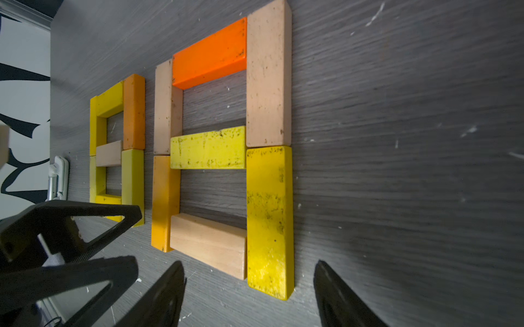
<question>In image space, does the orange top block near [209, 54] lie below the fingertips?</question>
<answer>no</answer>
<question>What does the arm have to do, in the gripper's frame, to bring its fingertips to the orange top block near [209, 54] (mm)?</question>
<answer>38 mm to the left / 97 mm up / 112 mm forward</answer>
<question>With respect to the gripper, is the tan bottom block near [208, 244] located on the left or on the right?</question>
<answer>left</answer>
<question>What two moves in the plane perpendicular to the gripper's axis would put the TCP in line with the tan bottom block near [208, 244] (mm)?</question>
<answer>39 mm to the left / 36 mm down</answer>
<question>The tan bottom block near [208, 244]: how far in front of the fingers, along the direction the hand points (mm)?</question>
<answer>~47 mm</answer>
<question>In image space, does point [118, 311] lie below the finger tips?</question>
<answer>yes</answer>
